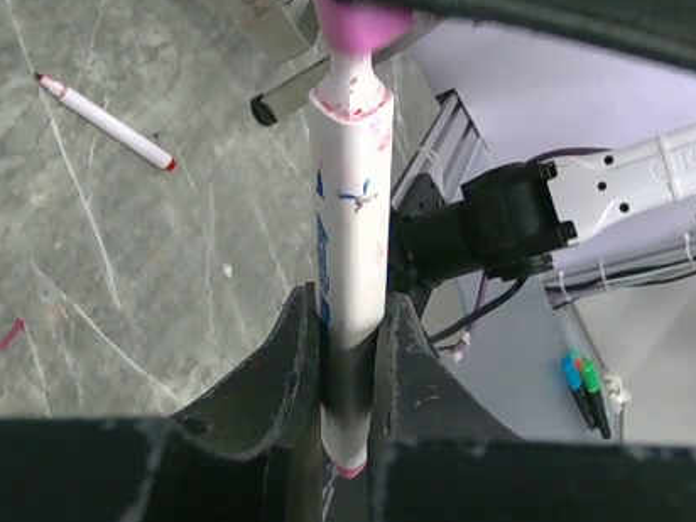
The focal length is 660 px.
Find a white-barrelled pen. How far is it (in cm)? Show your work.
Location: (70, 97)
Opposite edges: (35, 74), (174, 167)
Size in the image = sqrt((174 - 35)^2 + (167 - 74)^2) = 167 px
True size: about 8.4 cm
Depth = focal length * true size / size in the image = 660 * 8.4 / 167 = 33.2 cm
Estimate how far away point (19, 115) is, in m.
0.315
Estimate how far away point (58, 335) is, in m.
0.299
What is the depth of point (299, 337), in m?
0.111
